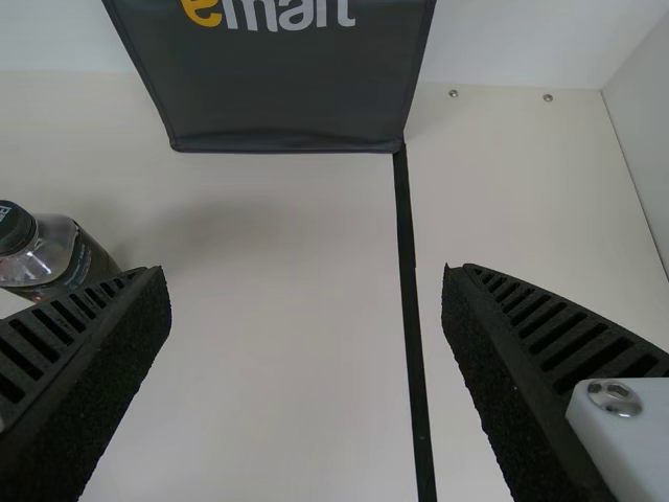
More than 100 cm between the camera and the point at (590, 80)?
No.

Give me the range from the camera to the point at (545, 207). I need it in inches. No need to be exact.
20

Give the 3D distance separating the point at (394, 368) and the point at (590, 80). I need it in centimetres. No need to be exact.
51

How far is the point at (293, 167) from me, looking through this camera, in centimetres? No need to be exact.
52

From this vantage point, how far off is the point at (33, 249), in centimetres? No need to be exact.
31

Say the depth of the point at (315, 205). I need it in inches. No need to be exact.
20

